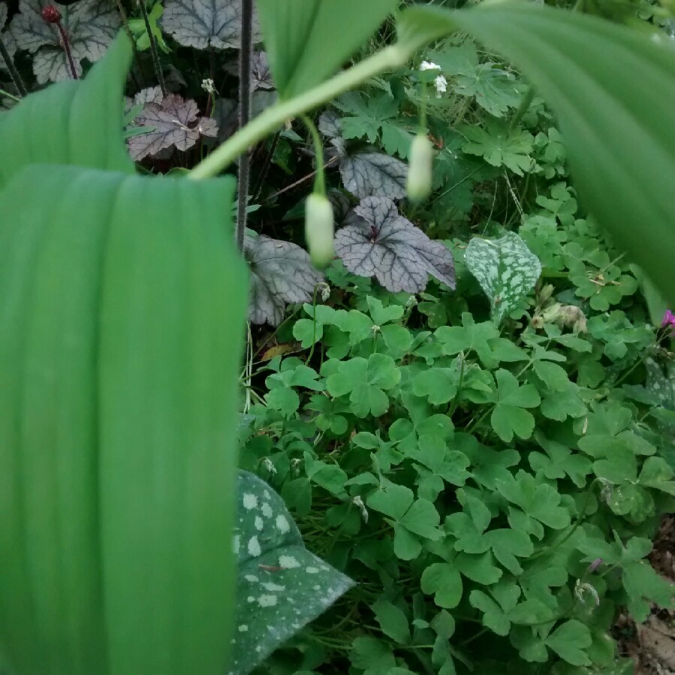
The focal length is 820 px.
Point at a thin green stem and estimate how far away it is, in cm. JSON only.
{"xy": [296, 109], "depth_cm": 21.4}
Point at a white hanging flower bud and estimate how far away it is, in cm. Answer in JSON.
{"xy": [319, 230], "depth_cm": 22.0}
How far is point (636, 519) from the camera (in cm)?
47.0
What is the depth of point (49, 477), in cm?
16.6
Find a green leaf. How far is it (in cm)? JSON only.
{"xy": [503, 271], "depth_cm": 59.7}
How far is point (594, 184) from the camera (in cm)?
18.0
